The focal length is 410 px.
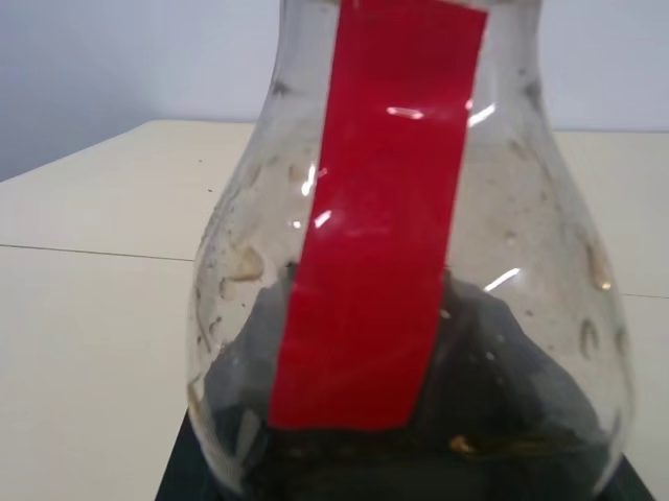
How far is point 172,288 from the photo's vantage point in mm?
239

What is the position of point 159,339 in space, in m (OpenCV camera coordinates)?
(-0.088, 0.044, 0.209)

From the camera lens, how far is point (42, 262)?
278mm

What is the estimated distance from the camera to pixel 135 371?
193 mm

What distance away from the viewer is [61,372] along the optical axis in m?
0.193

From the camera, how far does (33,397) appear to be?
182 mm

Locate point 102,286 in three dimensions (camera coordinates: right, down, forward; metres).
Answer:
(-0.140, 0.021, 0.250)

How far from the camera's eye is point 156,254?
0.276 m

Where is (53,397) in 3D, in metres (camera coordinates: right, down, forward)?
(-0.124, 0.064, 0.181)

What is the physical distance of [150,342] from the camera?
0.207 meters

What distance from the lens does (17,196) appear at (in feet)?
1.232

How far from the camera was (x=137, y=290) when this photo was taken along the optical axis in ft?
0.804
